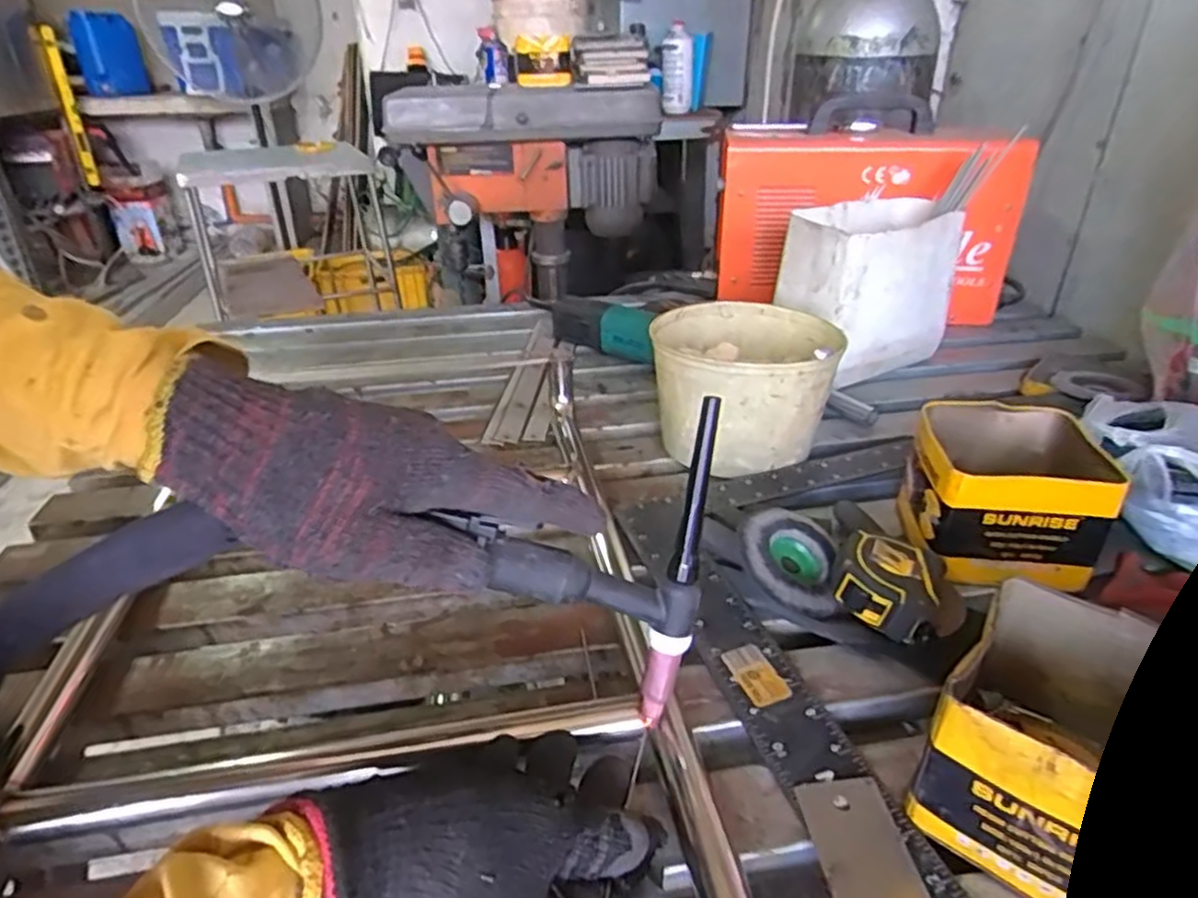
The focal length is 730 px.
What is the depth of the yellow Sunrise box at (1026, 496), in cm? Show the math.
Endpoints: (896, 500), (1125, 499)
Actual span ≈ 17.5 cm
Apparent span = sqrt((1125 - 896)^2 + (500 - 499)^2) = 229 px
Depth = focal length * actual span / apparent span = 730 * 17.5 / 229 = 55.8 cm
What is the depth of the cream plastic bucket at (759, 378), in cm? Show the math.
Endpoints: (651, 345), (846, 345)
Actual span ≈ 18.4 cm
Apparent span = 846 - 651 = 195 px
Depth = focal length * actual span / apparent span = 730 * 18.4 / 195 = 68.9 cm
